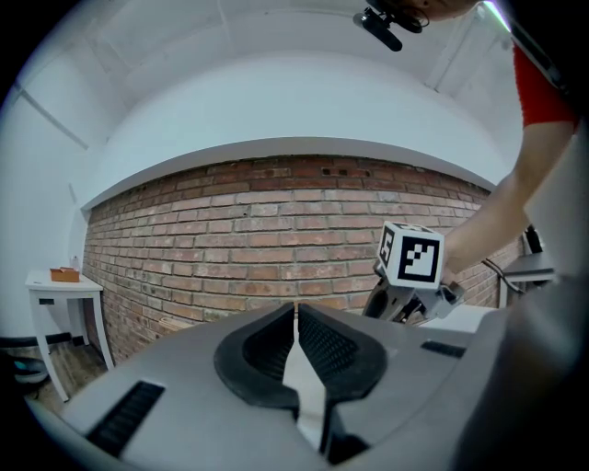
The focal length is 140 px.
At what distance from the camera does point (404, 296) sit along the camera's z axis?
0.135m

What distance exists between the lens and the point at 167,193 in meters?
0.574

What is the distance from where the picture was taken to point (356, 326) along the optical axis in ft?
0.213

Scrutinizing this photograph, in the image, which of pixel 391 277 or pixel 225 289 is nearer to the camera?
pixel 391 277

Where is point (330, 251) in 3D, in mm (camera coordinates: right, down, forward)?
(133, 61, 496)

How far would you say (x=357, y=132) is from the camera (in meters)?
0.452

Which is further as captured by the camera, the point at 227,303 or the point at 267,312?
the point at 227,303

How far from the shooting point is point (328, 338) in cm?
6.8

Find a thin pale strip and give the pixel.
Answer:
(303, 382)

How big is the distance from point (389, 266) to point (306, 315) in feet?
0.404

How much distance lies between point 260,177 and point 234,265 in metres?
0.385

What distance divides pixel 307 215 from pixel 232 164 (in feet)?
1.448

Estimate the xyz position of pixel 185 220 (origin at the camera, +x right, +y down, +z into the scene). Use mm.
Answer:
(-496, -67, 538)

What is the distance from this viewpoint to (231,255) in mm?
500

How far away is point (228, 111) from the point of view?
19.80 inches

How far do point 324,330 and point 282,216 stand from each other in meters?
0.480

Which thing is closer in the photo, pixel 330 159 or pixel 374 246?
pixel 374 246

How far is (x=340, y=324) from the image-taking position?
6.8 centimetres
